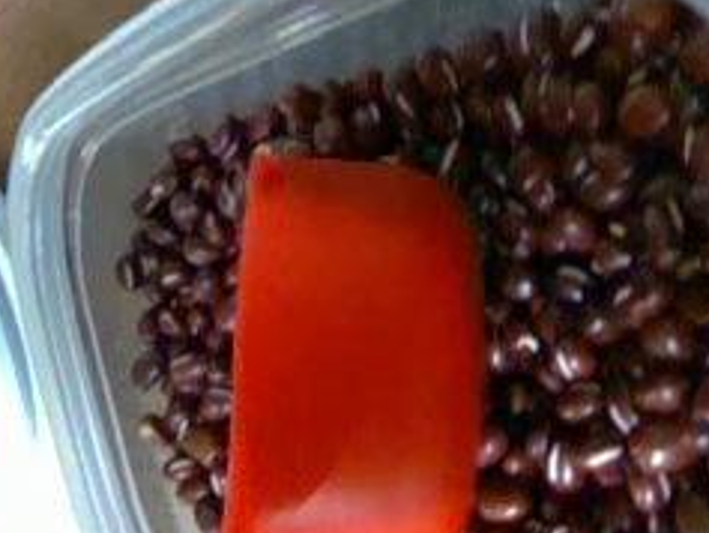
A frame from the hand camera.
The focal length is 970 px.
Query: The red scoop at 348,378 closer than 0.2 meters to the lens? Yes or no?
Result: Yes.
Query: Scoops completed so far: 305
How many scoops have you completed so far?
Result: I have completed 305 scoops so far.
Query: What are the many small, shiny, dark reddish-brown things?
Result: Dried beans
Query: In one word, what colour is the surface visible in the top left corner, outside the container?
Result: Brown
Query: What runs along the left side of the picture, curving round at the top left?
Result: It is the rim of a clear plastic container.
